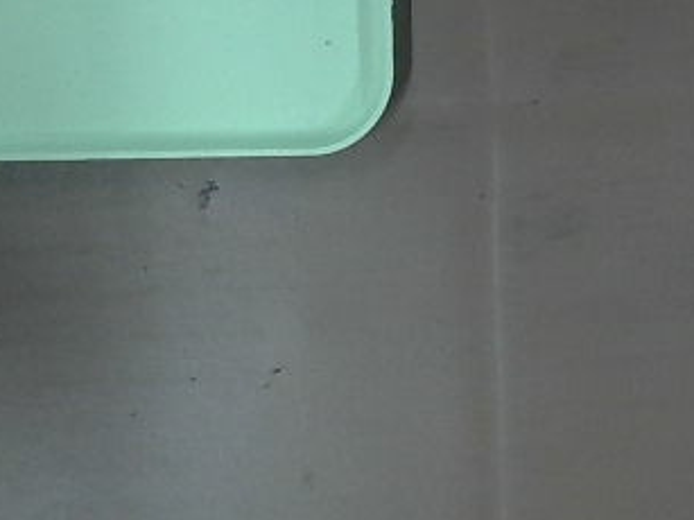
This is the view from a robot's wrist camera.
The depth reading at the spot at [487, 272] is 44.8 cm.
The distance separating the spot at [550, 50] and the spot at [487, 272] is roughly 9.8 cm.
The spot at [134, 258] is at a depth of 46.2 cm.
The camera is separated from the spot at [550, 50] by 42.7 cm.
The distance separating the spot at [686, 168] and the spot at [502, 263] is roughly 8.8 cm.
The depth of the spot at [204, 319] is 46.5 cm.
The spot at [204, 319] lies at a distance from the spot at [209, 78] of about 10.4 cm.
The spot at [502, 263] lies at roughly 44.7 cm from the camera.
